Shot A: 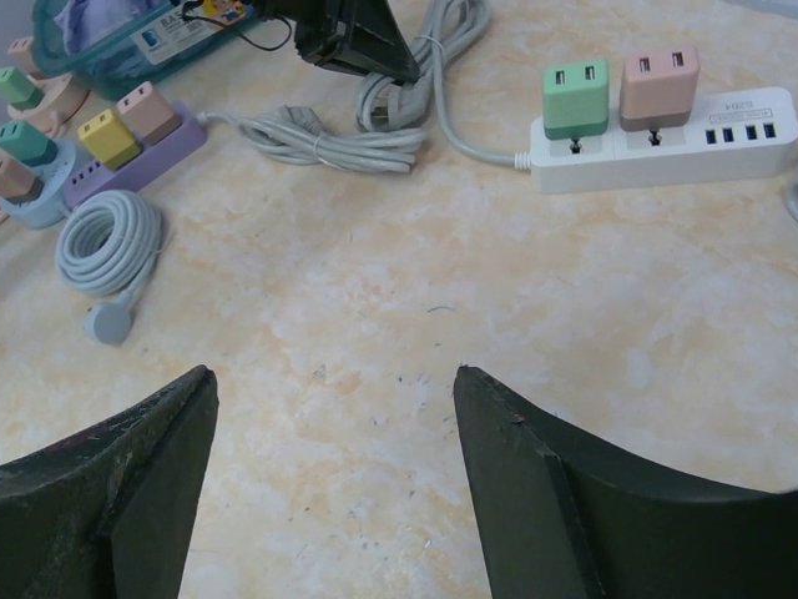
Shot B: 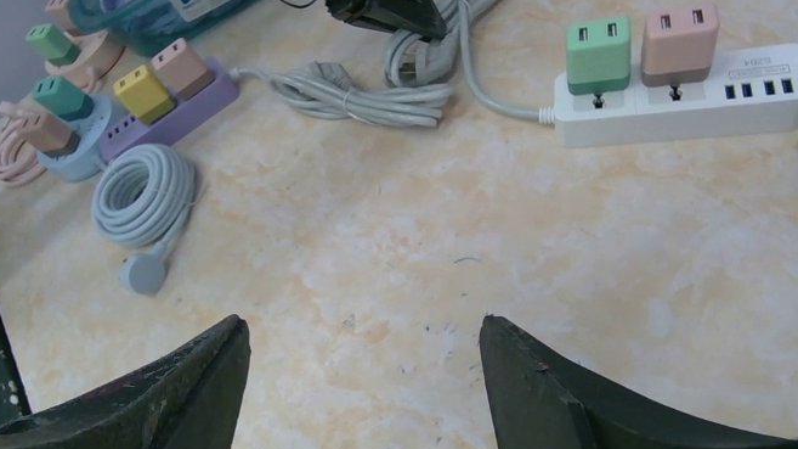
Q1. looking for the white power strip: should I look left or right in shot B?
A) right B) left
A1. A

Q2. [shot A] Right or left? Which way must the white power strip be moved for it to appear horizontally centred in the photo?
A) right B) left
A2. B

